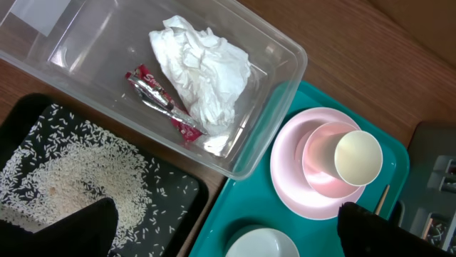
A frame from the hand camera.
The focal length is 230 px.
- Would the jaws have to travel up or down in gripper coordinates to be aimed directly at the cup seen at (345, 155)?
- In the tool frame, pointing straight at the cup seen at (345, 155) requires the gripper to move down.
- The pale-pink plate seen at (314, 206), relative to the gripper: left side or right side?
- Confirmed: right.
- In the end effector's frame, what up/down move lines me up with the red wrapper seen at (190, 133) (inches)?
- In the tool frame, the vertical correction needed to align with the red wrapper seen at (190, 133) is 3.3 in down.
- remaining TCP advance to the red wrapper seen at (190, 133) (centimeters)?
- 23.5 cm forward.
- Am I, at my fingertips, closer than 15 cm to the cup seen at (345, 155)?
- nope
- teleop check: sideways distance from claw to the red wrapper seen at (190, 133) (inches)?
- 2.2 in to the left, more or less.
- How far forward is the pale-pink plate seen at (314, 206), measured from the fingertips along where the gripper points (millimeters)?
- The pale-pink plate seen at (314, 206): 226 mm.
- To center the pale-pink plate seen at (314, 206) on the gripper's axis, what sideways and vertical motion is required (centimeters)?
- It's 14.6 cm to the right and 22.0 cm down.
